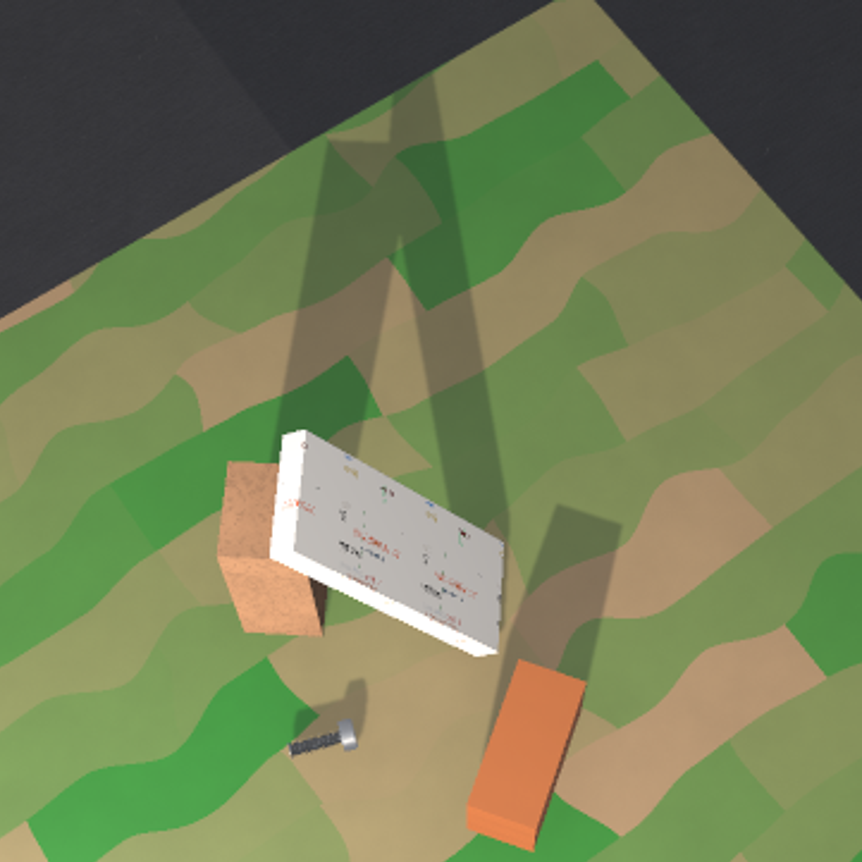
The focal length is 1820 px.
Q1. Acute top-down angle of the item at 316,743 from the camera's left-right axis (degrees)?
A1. 15

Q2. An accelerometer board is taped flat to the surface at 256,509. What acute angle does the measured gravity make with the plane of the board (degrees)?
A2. 90

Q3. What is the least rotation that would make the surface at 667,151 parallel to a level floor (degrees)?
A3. 0

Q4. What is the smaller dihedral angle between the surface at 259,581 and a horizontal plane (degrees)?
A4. 90

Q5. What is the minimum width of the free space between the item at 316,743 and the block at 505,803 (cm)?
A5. 7.8

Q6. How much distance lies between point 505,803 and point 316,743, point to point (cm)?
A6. 13.3

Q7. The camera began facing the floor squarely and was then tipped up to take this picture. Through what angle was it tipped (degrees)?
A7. 25

